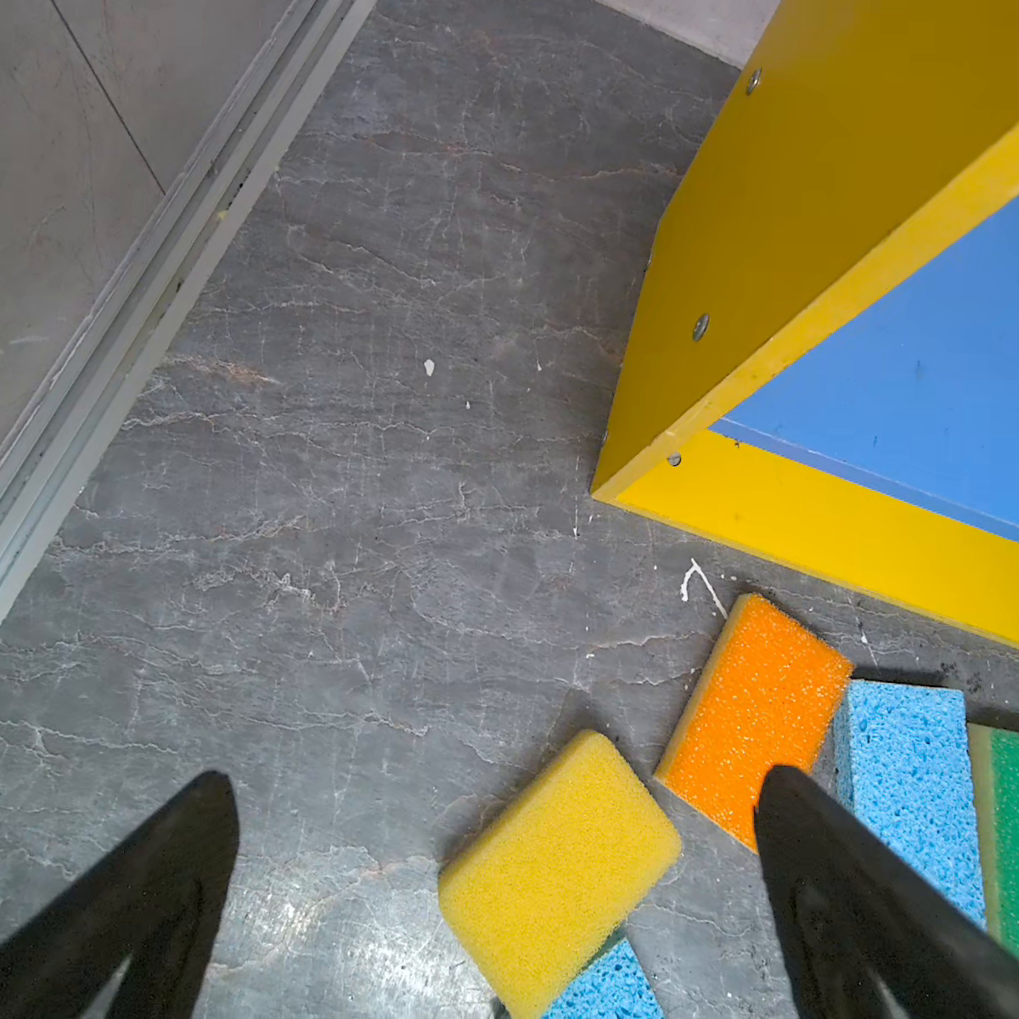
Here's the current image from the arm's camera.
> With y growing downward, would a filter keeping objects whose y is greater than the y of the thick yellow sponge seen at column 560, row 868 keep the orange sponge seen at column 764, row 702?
No.
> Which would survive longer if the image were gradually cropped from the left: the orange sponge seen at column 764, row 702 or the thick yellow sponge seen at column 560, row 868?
The orange sponge.
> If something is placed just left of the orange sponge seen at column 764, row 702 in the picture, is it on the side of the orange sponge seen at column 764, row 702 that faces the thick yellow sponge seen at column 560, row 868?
Yes.
